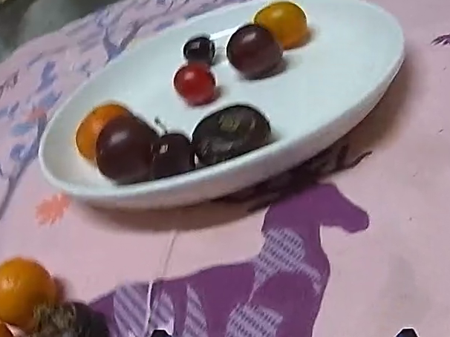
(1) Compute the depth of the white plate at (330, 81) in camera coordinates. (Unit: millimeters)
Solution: 288 mm
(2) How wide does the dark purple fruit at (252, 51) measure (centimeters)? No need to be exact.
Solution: 4 cm
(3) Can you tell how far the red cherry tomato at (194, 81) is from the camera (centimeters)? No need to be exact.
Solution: 30 cm
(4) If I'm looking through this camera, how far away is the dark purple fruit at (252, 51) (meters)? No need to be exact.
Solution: 0.30 m
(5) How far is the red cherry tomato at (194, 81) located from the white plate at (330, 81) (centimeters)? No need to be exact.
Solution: 9 cm
